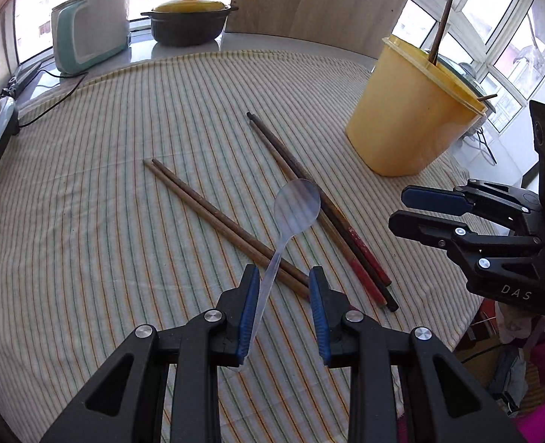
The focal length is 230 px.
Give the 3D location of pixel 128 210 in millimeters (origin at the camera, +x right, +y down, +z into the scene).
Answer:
(-113, -8, 155)

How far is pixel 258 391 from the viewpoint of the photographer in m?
0.12

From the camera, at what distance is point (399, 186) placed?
248 millimetres

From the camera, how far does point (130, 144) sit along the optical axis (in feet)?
0.60

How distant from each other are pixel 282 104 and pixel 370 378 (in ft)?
0.95

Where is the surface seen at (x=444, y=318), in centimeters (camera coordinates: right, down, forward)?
(17.4, 10.2, 17.2)

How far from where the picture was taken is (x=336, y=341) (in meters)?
0.07

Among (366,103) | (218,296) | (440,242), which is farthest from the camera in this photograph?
(366,103)

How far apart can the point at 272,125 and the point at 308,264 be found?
15.8 cm

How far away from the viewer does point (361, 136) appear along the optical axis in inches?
9.38

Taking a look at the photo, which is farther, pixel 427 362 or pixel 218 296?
pixel 218 296

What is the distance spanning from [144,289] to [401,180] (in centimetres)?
29.3

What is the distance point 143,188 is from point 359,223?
193 mm

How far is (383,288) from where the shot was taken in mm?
169

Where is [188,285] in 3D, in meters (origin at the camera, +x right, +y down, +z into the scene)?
(-0.056, 0.043, 0.143)

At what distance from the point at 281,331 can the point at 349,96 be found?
368mm

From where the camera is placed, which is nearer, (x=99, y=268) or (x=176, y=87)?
(x=99, y=268)

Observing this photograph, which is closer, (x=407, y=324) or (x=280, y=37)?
(x=407, y=324)

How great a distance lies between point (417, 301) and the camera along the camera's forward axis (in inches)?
6.88

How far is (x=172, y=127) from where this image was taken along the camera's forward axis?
206mm

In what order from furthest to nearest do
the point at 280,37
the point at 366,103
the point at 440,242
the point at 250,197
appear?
1. the point at 280,37
2. the point at 366,103
3. the point at 250,197
4. the point at 440,242

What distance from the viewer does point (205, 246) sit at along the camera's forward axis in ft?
0.52

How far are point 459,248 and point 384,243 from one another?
0.10 metres
